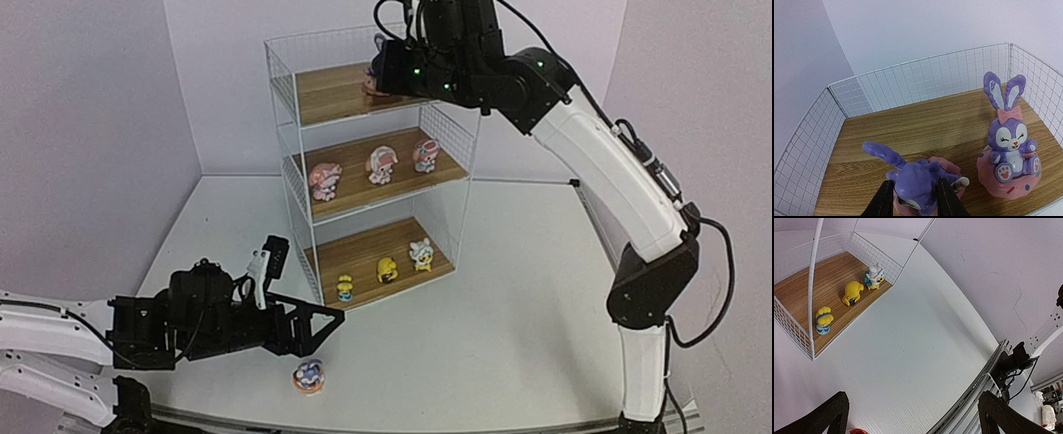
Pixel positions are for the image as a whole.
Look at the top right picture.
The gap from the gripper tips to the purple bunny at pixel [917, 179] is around 1.5 centimeters.
